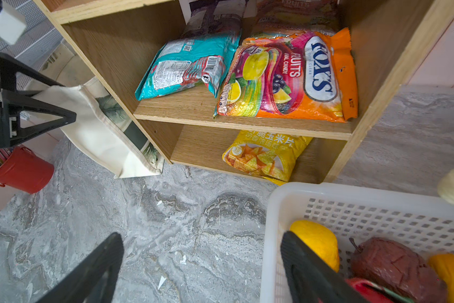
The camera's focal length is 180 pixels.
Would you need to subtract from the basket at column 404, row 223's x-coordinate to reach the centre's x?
Yes
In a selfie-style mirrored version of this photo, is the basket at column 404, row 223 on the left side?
Yes
